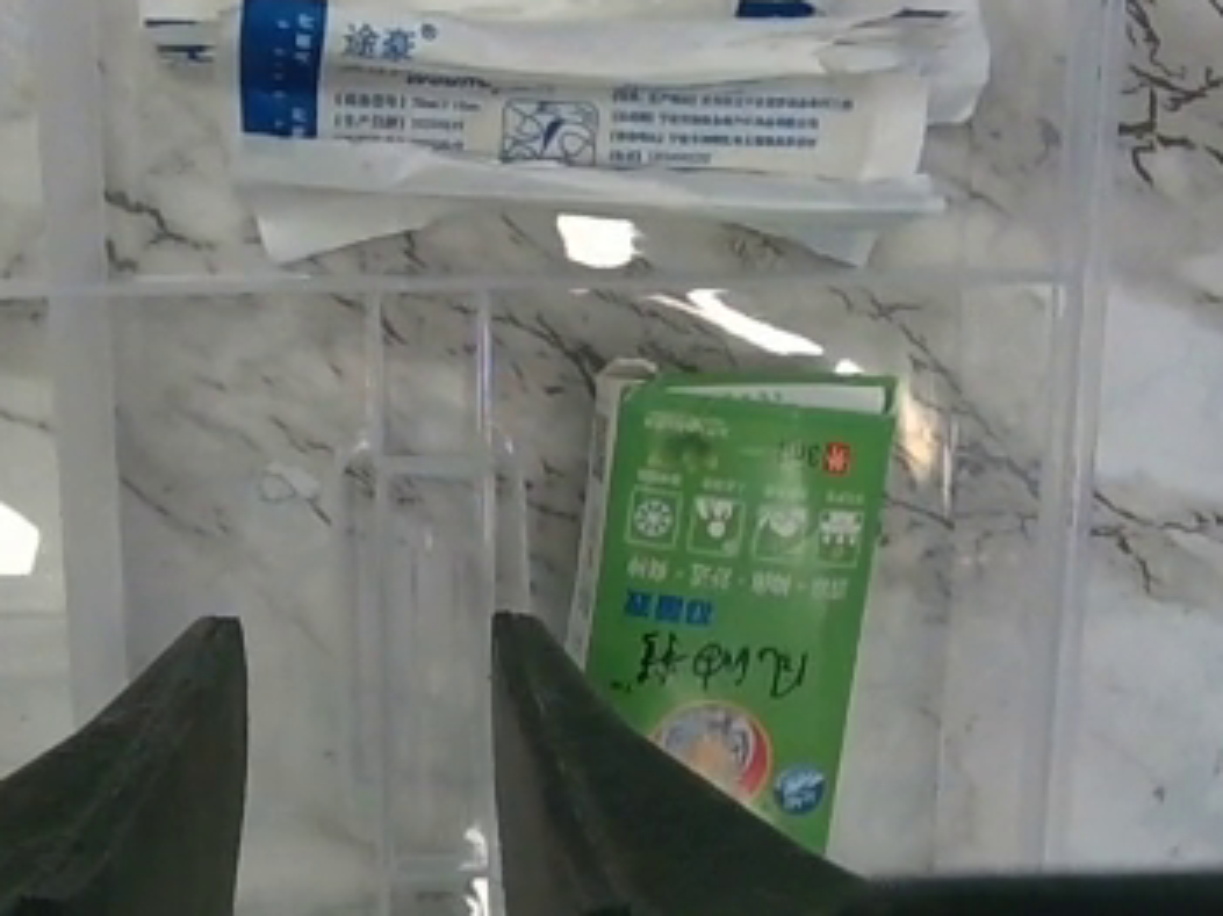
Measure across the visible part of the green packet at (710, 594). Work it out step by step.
Real span ~ 3.4 cm
Endpoints: (581, 578), (861, 614)
Span in pixels = sqrt((861 - 581)**2 + (614 - 578)**2) = 282 px
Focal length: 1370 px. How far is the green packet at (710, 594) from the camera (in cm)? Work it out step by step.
Distance = focal length * real span / span in pixels = 1370 * 3.4 / 282 = 16.5 cm
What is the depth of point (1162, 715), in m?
0.192
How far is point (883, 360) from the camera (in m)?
0.183
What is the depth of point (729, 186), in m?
0.158
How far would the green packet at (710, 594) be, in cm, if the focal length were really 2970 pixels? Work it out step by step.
Distance = focal length * real span / span in pixels = 2970 * 3.4 / 282 = 35.8 cm
